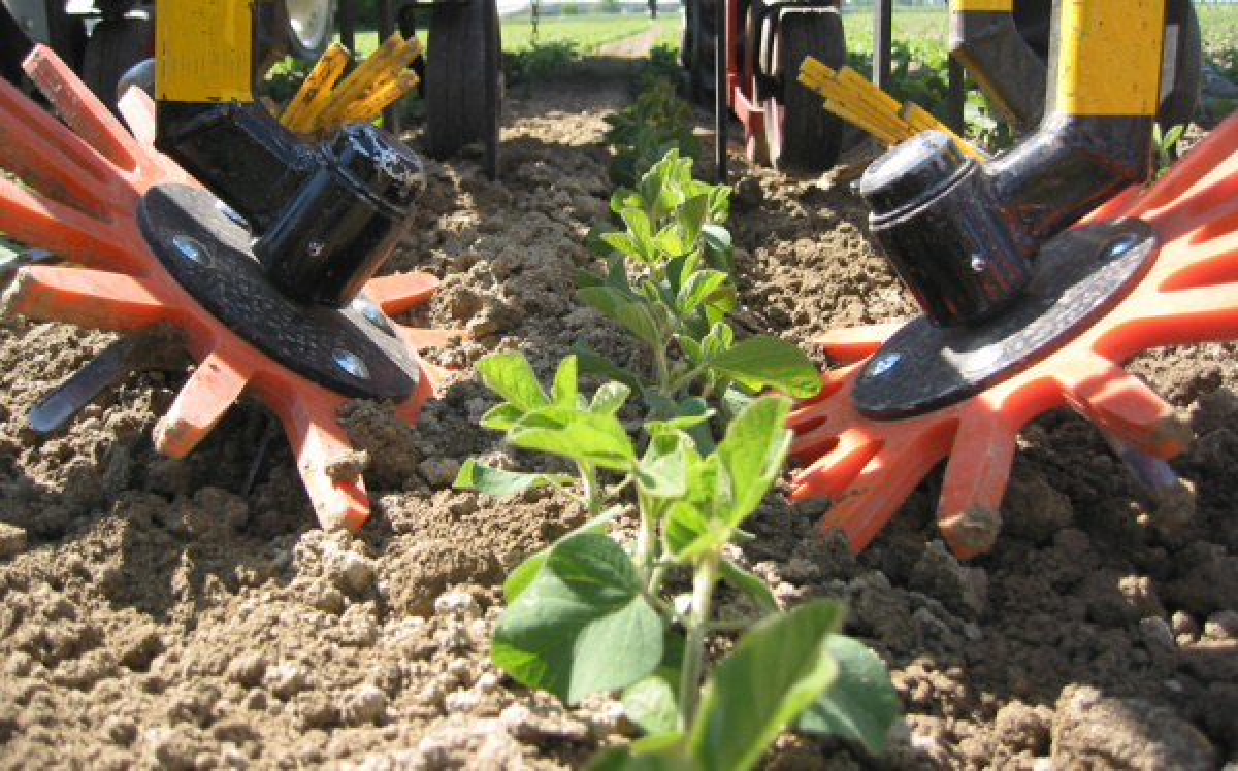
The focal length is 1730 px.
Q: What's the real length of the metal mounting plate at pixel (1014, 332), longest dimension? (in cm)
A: 17.2 cm
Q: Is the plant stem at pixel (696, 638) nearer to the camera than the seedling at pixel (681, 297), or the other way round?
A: the plant stem
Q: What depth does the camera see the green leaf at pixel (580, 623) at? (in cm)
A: 66.0 cm
